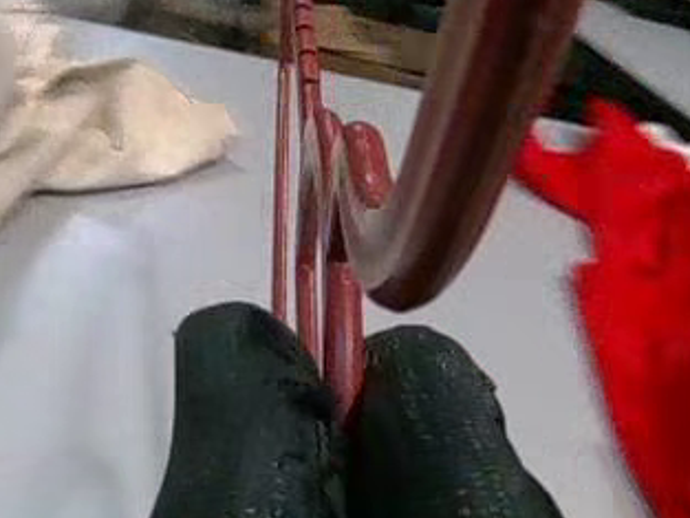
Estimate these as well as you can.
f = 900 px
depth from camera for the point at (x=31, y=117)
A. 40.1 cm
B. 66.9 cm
A.
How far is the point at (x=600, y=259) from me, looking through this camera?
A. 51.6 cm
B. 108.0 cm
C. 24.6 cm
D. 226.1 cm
A.
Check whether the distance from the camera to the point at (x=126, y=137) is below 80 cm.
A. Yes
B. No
A.
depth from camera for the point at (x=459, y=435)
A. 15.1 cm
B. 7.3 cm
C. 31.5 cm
B.
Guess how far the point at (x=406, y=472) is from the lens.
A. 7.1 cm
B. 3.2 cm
A.
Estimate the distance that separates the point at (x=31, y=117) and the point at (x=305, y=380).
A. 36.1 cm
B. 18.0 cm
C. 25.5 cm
A.
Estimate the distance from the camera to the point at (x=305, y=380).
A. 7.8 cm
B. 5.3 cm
A.
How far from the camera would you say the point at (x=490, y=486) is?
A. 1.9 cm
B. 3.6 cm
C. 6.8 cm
C.
